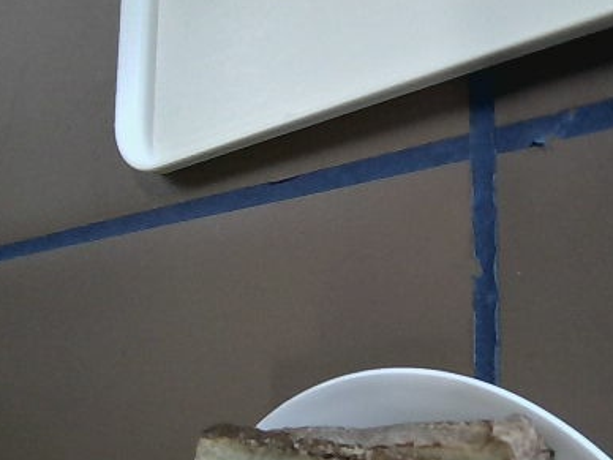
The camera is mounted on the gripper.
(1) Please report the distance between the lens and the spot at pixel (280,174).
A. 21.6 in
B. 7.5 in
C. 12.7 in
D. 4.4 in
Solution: C
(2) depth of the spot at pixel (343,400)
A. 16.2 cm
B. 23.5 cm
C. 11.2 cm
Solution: B
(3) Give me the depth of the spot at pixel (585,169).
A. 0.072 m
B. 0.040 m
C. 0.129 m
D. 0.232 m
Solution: D
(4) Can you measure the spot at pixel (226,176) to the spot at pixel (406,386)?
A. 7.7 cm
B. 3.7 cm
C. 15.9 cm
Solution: C
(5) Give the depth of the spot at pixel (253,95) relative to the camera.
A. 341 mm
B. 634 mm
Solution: A
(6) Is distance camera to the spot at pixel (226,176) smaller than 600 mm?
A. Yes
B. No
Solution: A
